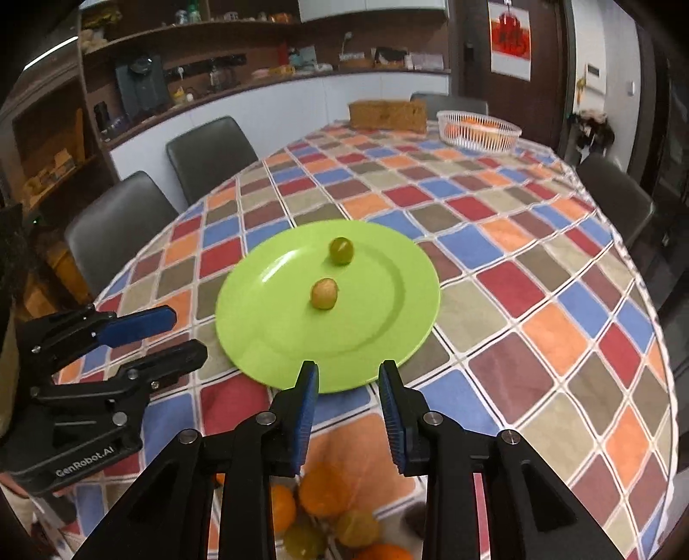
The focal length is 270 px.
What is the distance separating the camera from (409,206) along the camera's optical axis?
0.379 m

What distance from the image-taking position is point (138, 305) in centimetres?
29.6

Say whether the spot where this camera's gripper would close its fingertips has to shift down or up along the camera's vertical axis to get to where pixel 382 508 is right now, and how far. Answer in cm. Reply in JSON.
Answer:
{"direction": "down", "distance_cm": 10.6}

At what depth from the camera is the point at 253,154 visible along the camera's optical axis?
3.351 feet

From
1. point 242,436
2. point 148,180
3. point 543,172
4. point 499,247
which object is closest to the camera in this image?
point 242,436

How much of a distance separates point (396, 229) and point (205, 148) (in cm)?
95.6

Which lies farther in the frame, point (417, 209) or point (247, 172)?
point (247, 172)

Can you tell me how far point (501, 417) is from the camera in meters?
0.168

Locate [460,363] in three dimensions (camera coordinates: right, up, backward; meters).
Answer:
(0.094, -0.056, -0.205)

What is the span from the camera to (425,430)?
7.2 cm

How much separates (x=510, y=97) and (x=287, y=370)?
239.8 cm

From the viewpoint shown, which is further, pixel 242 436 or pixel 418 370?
pixel 418 370

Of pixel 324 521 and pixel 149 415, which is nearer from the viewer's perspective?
pixel 324 521

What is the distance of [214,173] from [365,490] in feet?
3.664

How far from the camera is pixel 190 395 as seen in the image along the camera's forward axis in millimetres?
203

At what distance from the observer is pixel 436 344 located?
8.68 inches

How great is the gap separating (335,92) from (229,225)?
1.752 meters

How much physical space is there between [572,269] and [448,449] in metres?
0.351

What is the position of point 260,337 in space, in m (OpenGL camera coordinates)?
(-0.080, -0.037, -0.231)

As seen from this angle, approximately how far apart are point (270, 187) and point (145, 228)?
0.513 meters

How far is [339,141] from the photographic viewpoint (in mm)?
682

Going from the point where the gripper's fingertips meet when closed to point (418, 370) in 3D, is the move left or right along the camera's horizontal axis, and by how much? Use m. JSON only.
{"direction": "right", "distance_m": 0.056}

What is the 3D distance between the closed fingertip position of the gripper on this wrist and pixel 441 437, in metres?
0.068

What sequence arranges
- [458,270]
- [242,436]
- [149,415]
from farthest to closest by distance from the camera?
[458,270] > [149,415] > [242,436]

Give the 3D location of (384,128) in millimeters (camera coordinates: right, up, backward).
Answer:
(119, 552, -743)

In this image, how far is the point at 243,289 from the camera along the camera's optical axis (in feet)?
0.880

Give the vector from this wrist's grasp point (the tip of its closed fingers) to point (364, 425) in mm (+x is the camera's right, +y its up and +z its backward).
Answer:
(11, -58, -51)
